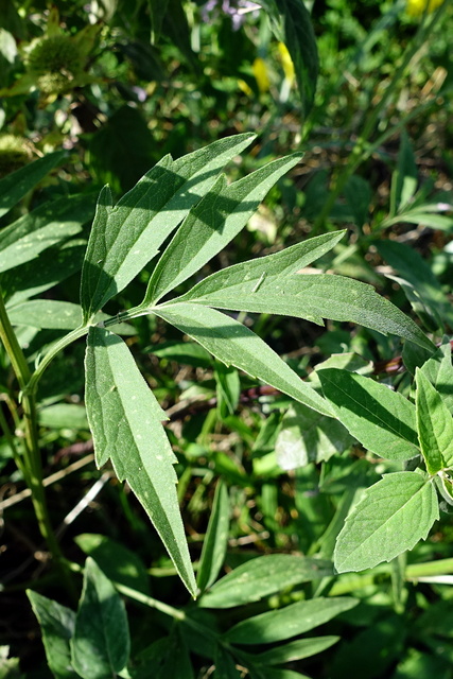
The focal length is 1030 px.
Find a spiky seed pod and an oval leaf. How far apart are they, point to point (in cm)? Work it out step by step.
Spiky seed pod: at (55, 64), depth: about 46.2 cm
Oval leaf: at (386, 521), depth: about 33.5 cm
Gap across the image: about 22.3 cm
Depth gap = 46.2 - 33.5 = 12.7 cm
Straight-line distance = sqrt(gap across the image^2 + depth gap^2) = sqrt(22.3^2 + 12.7^2) = 25.7 cm
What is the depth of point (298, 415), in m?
0.408
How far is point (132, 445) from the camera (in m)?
0.331
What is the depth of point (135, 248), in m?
0.360
